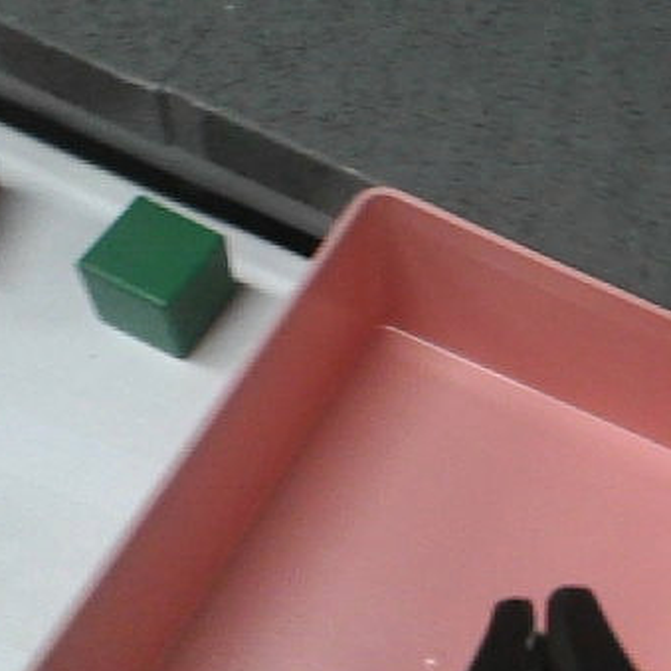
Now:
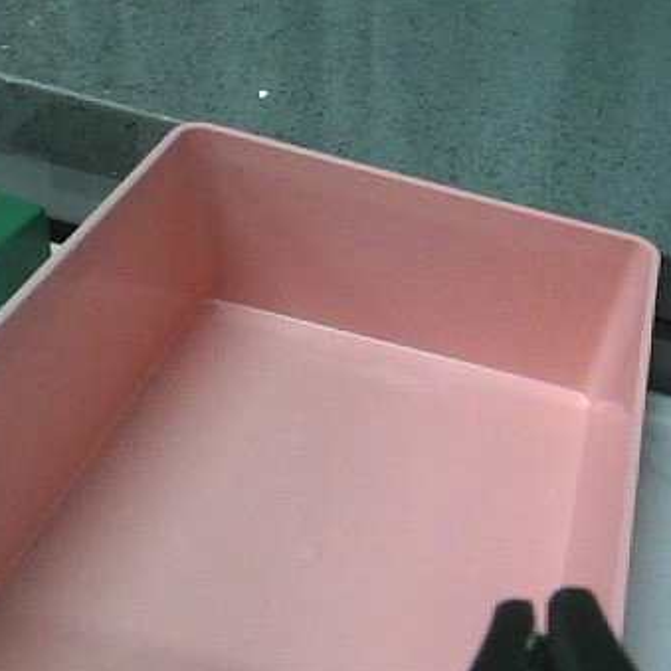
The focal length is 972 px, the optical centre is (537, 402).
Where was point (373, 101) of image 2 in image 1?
[576, 136]
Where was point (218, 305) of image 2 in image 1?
[390, 331]
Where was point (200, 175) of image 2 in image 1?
[384, 232]
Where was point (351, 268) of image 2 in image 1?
[524, 336]
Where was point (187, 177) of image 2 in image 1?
[368, 241]
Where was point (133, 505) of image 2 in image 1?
[289, 585]
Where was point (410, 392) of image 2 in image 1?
[565, 466]
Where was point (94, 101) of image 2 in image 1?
[282, 140]
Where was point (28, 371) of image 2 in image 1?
[197, 508]
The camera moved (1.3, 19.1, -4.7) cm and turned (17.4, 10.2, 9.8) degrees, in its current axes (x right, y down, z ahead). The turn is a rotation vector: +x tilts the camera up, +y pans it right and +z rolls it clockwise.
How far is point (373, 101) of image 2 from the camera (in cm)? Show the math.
Match in image 1: (576, 136)
Lens distortion: small
Without the rotation = (576, 136) rotated by (-17.4, -10.2, -9.8) degrees = (383, 448)
Disparity in y = 448 - 101 = 347 px
Pixels from centre = 448 - 402 = 46 px
Depth = (focal length * move down - pixels from centre * move ahead) / disparity = (972 * 19.1 - 46 * (-4.7)) / 347 = (18565.2 - (-216.2)) / 347 = 18781.4 / 347 = 54.1 cm
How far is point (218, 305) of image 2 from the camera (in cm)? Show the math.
Match in image 1: (390, 331)
Lens distortion: small
Without the rotation = (390, 331) rotated by (-17.4, -10.2, -9.8) degrees = (214, 678)
Disparity in y = 678 - 305 = 373 px
Pixels from centre = 678 - 402 = 276 px
Depth = (focal length * move down - pixels from centre * move ahead) / disparity = (972 * 19.1 - 276 * (-4.7)) / 373 = (18565.2 - (-1297.2)) / 373 = 19862.4 / 373 = 53.3 cm
